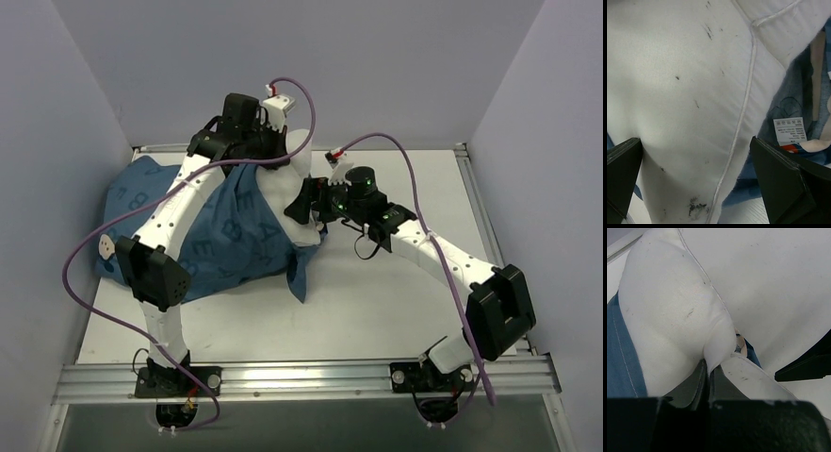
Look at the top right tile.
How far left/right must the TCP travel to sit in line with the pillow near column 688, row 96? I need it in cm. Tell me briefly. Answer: Just about 0.3 centimeters left.
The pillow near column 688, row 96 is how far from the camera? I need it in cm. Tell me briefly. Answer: Depth: 12.6 centimeters.
